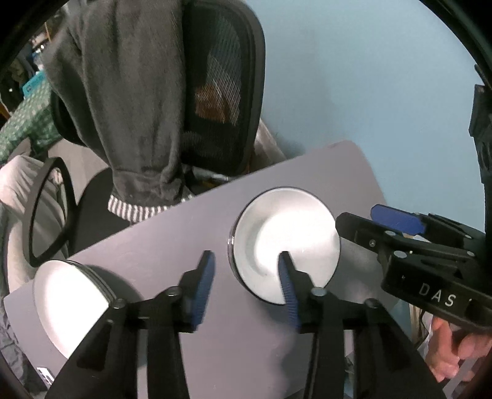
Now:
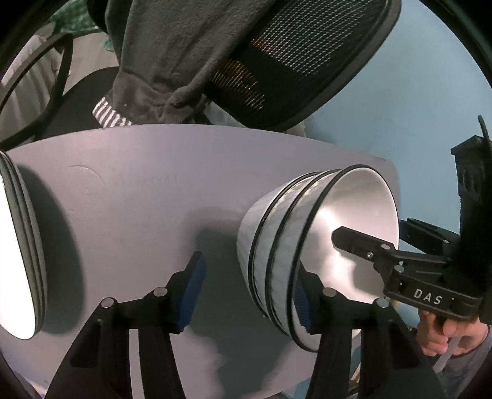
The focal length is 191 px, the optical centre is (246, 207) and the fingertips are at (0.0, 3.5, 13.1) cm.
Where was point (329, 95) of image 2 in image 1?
[254, 128]
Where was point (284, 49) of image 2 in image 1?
[213, 111]
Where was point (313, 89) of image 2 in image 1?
[243, 129]
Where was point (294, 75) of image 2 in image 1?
[228, 126]
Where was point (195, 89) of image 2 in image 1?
[174, 167]
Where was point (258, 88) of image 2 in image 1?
[213, 144]
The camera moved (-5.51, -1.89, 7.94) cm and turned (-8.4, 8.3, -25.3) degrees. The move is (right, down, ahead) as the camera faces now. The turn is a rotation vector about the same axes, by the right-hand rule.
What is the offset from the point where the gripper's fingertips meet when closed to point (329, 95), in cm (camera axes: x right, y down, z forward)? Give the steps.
Match in image 1: (254, 128)
Lens distortion: too large to triangulate
Depth ≈ 14.5 cm
Right of the camera ≈ 7.9 cm
Down from the camera ≈ -10.6 cm
Offset = (right, down, depth) - fingertips = (7.9, -10.6, 14.5) - (0.0, 3.5, 13.1) = (7.9, -14.1, 1.4) cm
Between the fingers? no
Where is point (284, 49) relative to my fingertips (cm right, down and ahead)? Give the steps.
Match in image 1: (213, 111)
Lens distortion: too large to triangulate
Depth ≈ 15.0 cm
Right of the camera ≈ 4.2 cm
Down from the camera ≈ -17.3 cm
Offset = (right, down, depth) - fingertips = (4.2, -17.3, 15.0) - (0.0, 3.5, 13.1) = (4.2, -20.8, 1.9) cm
Between the fingers? no
